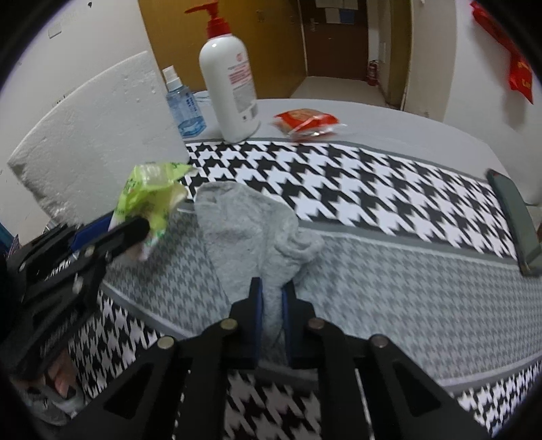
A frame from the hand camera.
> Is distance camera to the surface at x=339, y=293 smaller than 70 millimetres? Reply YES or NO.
NO
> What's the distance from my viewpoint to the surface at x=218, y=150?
254 millimetres
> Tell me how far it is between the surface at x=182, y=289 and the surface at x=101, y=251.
73 millimetres
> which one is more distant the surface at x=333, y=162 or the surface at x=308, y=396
the surface at x=333, y=162
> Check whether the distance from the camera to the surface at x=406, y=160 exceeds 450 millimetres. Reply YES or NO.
NO
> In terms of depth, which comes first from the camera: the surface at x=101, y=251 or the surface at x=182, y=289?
the surface at x=101, y=251
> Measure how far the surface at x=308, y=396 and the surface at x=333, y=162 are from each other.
211 millimetres
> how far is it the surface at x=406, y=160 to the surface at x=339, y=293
182 millimetres
